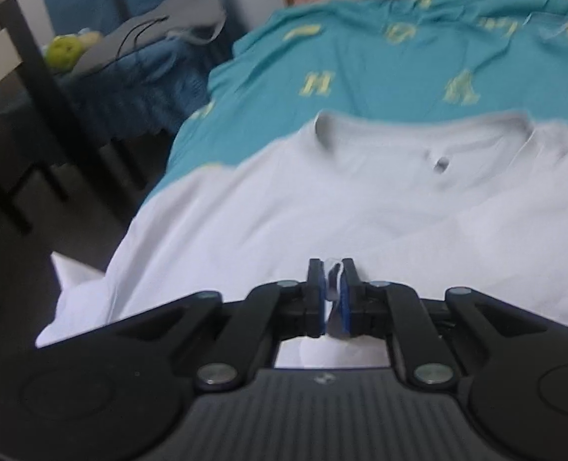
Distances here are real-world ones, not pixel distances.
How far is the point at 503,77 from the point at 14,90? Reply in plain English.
The point at 503,77 and the point at 14,90 are 1470 mm apart.

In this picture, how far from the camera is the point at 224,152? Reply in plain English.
The z-distance from the camera to the point at 224,152 is 406 mm.

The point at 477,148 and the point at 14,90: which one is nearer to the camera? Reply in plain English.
Looking at the point at 477,148 and the point at 14,90, the camera sits closer to the point at 477,148.

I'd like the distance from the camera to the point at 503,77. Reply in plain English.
The z-distance from the camera to the point at 503,77 is 356 mm.

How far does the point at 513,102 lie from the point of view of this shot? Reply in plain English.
In this image, the depth of the point at 513,102 is roughly 327 mm.

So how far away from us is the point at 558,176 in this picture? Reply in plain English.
Looking through the camera, the point at 558,176 is about 216 mm away.

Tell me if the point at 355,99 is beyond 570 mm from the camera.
no

